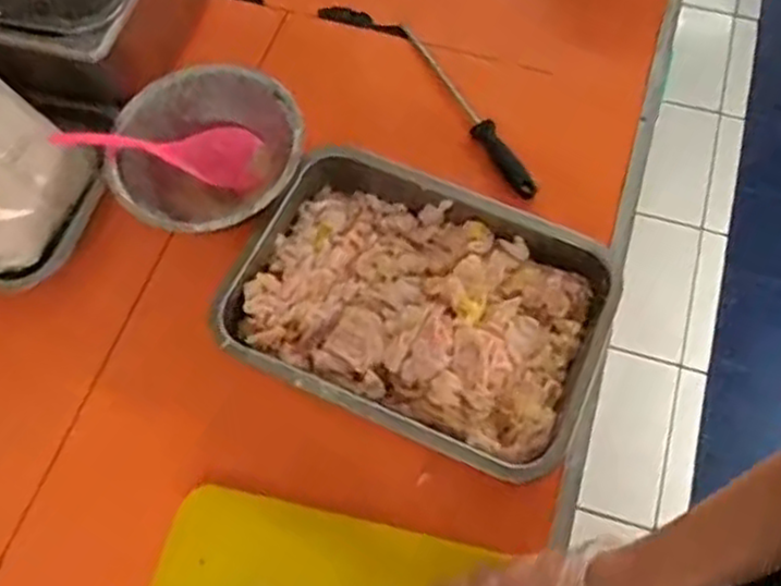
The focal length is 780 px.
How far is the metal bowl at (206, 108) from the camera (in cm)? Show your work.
Edge pixels: (105, 155), (301, 154)
True size across the line of sight ~ 18.6 cm
Size in the image = sqrt((301 - 105)**2 + (155 - 154)**2) = 196 px
Depth = focal length * true size / size in the image = 780 * 18.6 / 196 = 74.0 cm
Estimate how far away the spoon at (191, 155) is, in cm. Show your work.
Edge pixels: (58, 132), (258, 182)
True size across the line of sight ~ 19.3 cm
Size in the image = sqrt((258 - 58)**2 + (182 - 132)**2) = 206 px
Depth = focal length * true size / size in the image = 780 * 19.3 / 206 = 73.1 cm
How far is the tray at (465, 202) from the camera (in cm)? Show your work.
Edge pixels: (249, 237), (593, 380)
True size across the line of sight ~ 32.1 cm
Size in the image = sqrt((593 - 249)**2 + (380 - 237)**2) = 373 px
Depth = focal length * true size / size in the image = 780 * 32.1 / 373 = 67.1 cm
